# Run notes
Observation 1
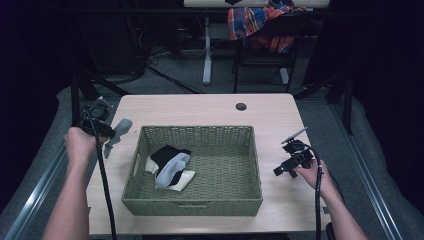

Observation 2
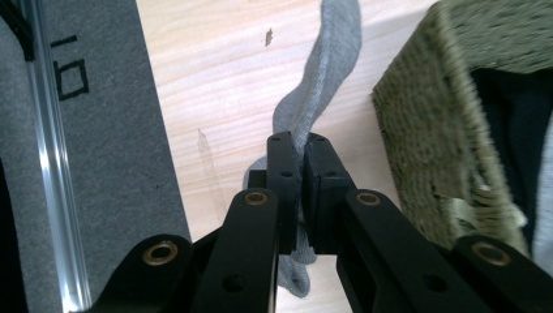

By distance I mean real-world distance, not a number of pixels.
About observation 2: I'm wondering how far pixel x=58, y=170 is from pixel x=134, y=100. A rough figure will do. 35 centimetres.
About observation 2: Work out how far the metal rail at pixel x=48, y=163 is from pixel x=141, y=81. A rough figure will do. 42 centimetres.
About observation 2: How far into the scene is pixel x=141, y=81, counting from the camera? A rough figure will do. 94 centimetres.
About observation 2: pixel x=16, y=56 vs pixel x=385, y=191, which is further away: Pixel x=16, y=56.
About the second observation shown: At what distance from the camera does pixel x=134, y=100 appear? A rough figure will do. 94 centimetres.
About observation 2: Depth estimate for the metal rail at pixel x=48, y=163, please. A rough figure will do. 95 centimetres.
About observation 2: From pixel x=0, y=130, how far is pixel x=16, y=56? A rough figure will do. 27 centimetres.
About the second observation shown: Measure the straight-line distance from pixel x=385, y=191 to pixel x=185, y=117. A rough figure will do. 18 centimetres.
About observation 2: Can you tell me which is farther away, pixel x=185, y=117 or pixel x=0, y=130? Pixel x=0, y=130.
